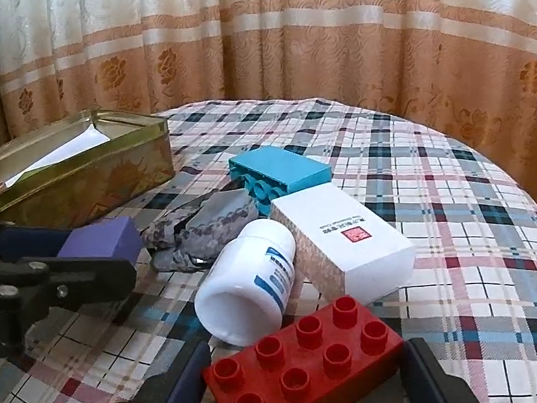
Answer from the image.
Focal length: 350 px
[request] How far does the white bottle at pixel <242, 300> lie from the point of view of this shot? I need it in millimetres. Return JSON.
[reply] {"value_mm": 123}
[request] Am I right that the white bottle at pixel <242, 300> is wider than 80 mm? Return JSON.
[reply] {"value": false}
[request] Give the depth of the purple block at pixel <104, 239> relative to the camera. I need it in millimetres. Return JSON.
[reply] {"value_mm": 142}
